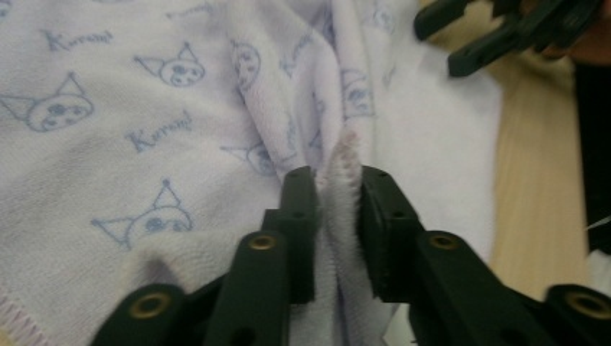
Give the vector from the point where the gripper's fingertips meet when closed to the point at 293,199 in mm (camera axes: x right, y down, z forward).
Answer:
(-13, 0, -28)

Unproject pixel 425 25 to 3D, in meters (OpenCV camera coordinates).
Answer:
(0.095, -0.117, 0.246)

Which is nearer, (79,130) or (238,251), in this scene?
(238,251)

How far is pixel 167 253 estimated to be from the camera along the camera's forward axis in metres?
0.091

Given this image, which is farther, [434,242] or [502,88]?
[502,88]

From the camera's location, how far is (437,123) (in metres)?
0.201

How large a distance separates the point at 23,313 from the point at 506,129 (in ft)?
0.953

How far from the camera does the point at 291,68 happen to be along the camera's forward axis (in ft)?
0.547

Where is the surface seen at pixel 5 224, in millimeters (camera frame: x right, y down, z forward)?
(-88, 15, 91)

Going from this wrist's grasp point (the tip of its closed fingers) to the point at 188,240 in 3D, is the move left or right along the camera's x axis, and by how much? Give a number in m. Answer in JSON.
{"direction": "left", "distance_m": 0.045}

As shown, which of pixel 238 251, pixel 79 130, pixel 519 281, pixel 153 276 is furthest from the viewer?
pixel 519 281

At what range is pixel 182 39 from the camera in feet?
0.544

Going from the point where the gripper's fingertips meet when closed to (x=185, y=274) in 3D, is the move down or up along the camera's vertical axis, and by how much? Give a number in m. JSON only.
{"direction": "down", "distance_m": 0.022}

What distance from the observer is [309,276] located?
7.7 cm

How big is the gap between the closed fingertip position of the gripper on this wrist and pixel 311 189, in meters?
0.024

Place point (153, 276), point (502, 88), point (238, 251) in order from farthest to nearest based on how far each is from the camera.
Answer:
point (502, 88) > point (153, 276) > point (238, 251)

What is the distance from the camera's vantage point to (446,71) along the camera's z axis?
0.242 meters

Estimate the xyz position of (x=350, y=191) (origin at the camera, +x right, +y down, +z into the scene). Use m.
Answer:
(0.014, 0.005, 0.094)

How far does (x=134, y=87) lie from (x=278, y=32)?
80mm

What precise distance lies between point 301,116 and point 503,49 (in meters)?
0.162

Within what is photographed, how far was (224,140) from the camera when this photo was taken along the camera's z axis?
13.8 centimetres

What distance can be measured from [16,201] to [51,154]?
0.058 feet

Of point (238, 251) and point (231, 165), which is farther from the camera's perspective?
point (231, 165)

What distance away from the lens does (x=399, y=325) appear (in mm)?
101

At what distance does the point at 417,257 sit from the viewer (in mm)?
70

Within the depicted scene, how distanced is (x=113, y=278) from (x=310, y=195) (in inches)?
2.54
